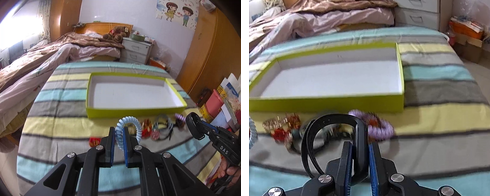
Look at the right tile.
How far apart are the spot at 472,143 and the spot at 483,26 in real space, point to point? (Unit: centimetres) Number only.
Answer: 149.2
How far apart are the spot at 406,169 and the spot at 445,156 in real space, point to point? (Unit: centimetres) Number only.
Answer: 4.7
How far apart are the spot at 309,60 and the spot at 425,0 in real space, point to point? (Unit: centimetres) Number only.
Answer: 104.6
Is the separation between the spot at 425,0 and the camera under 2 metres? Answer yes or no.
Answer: Yes.
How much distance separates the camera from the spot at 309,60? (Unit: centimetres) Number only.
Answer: 33.4
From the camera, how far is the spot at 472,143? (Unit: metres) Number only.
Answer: 0.161
